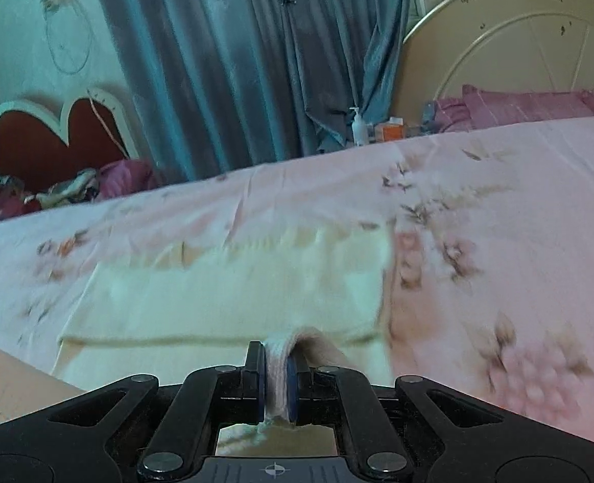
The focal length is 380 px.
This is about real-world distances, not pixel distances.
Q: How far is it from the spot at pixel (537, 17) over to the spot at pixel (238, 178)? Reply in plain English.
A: From the spot at pixel (537, 17) to the spot at pixel (238, 178) it is 1639 mm.
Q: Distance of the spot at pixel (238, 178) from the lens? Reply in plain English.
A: From where the picture was taken, the spot at pixel (238, 178) is about 637 mm away.
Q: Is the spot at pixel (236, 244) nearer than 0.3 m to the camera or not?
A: no
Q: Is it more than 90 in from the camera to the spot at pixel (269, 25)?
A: no
